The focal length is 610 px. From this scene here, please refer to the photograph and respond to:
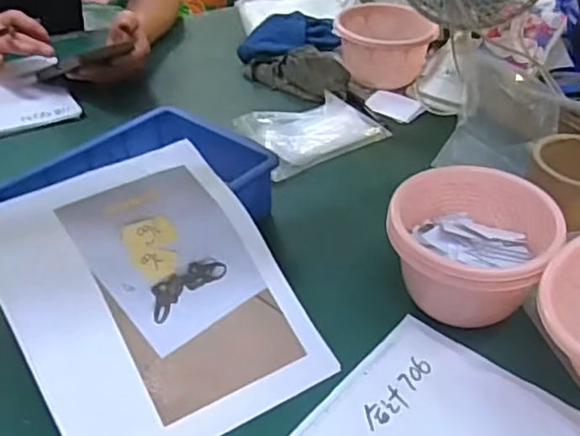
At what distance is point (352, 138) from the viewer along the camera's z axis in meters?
0.79

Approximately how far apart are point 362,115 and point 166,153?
29.2 cm

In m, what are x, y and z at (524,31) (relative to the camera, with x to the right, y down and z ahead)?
(0.321, -0.256, 0.826)

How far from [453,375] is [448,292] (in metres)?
0.08

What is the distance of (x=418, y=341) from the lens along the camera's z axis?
0.53m

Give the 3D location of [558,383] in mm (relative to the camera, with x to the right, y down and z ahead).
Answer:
(227, 140, 494)

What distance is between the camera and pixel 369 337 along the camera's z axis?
0.55 meters

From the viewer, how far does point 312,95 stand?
0.89 meters

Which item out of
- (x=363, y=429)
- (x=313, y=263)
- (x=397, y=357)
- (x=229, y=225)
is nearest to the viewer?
(x=363, y=429)

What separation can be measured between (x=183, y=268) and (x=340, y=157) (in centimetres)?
30.1

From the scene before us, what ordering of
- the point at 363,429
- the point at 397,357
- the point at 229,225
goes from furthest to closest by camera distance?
1. the point at 229,225
2. the point at 397,357
3. the point at 363,429

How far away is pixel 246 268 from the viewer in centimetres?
55.1

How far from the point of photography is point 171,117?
735mm

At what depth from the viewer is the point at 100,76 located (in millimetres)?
844

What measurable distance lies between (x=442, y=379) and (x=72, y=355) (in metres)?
0.29

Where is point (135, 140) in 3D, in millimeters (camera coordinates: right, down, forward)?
(-172, -86, 718)

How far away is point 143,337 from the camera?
0.49 meters

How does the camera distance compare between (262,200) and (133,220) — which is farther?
(262,200)

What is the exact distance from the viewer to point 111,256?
53.1 cm

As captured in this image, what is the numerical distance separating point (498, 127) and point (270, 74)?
1.137 ft

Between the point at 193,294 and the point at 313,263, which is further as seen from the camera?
the point at 313,263

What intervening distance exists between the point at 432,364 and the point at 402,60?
0.50m

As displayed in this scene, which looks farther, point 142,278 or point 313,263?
point 313,263
